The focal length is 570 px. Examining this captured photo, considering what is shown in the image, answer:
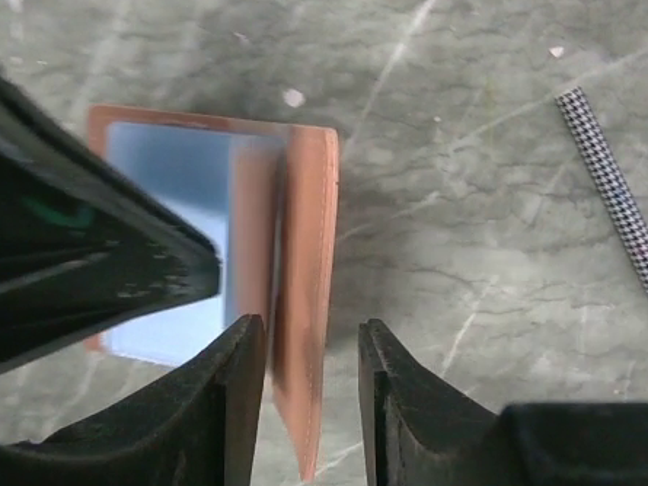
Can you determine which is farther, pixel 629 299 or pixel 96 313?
pixel 629 299

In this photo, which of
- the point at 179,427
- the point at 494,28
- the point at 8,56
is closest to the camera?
the point at 179,427

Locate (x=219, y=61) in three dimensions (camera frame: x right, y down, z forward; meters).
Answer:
(-0.041, -0.070, 0.224)

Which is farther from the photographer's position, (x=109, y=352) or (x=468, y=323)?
(x=109, y=352)

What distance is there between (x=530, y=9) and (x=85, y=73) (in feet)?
0.57

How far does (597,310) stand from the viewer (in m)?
0.22

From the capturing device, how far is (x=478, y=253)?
8.73 inches

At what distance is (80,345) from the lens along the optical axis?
25.5cm

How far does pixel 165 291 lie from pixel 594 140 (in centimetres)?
15.4

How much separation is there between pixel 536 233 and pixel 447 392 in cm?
14.2

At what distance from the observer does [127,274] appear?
163 mm

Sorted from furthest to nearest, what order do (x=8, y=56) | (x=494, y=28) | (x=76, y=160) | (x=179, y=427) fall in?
(x=8, y=56), (x=494, y=28), (x=76, y=160), (x=179, y=427)

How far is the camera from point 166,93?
229 mm

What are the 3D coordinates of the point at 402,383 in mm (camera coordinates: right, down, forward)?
(13, 24, 95)

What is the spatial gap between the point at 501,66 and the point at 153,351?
0.17 metres

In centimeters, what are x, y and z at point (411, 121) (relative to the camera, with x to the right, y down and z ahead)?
(3.3, -4.6, 21.7)

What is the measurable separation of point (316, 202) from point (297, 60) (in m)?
0.07

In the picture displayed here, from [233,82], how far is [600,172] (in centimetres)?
14.0

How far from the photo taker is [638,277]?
214 mm

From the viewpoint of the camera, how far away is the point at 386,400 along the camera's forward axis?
0.293ft

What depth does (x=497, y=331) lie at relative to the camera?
0.741ft

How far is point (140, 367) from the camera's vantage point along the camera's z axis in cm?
25.2
